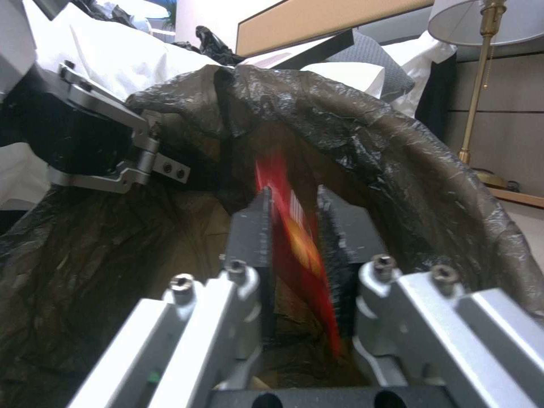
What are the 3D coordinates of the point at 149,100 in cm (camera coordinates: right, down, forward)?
(-7.0, -4.4, 15.5)

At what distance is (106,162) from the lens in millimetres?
148

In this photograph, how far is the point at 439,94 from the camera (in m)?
0.901

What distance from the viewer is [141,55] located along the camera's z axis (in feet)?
1.224

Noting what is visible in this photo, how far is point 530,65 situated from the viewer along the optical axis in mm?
775

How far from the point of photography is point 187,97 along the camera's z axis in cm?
14.8

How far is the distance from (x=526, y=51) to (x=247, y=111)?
1018 mm

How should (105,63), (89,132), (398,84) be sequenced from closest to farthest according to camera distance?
1. (89,132)
2. (105,63)
3. (398,84)

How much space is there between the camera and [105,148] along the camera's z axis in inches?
5.67

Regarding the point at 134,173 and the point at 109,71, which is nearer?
the point at 134,173

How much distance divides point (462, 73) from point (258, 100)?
1037 mm

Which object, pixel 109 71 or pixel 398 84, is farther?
pixel 398 84

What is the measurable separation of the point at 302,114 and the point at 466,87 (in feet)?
3.301

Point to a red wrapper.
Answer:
(297, 243)

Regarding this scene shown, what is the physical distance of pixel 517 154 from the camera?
791 millimetres

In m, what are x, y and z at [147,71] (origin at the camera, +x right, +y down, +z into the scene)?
(-0.172, -0.137, 0.376)

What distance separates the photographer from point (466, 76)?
0.905m

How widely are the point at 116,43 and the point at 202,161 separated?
274mm
